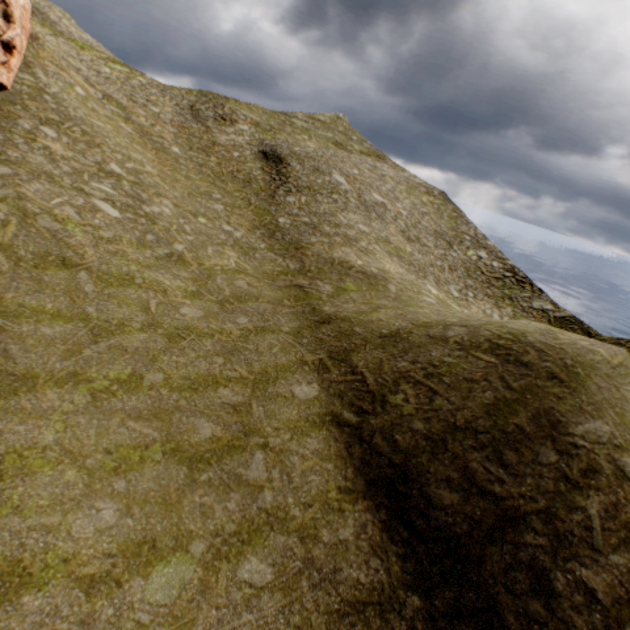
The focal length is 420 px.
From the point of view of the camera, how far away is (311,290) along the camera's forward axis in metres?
25.3

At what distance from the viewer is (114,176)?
24.9 m

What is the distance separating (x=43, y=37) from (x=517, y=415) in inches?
1849

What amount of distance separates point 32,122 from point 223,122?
2583cm

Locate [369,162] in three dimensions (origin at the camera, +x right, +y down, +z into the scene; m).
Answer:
(7.30, -20.99, 57.38)

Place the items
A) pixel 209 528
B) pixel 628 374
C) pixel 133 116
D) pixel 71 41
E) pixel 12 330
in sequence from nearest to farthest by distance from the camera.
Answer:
pixel 209 528 < pixel 12 330 < pixel 628 374 < pixel 133 116 < pixel 71 41

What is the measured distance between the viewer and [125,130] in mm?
31882

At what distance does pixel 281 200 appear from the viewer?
34.6m

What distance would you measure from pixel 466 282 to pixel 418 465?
3014 cm

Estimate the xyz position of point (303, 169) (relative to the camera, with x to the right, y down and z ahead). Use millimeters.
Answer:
(-1146, -13947, 39841)

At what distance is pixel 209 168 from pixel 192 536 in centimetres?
3080

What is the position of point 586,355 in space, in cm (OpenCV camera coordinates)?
(1090, 157, 1769)

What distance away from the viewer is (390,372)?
1818cm

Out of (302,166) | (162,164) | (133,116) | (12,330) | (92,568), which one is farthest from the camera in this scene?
(302,166)

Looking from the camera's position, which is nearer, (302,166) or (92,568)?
(92,568)

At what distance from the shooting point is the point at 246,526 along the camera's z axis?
1326 cm

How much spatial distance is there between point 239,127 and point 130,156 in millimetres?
21558

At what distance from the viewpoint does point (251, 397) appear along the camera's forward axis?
17.1 metres

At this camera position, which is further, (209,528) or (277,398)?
(277,398)

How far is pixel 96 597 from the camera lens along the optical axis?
415 inches

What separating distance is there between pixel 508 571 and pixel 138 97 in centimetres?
4662

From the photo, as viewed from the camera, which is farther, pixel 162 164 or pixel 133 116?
pixel 133 116

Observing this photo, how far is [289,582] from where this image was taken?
12463 millimetres
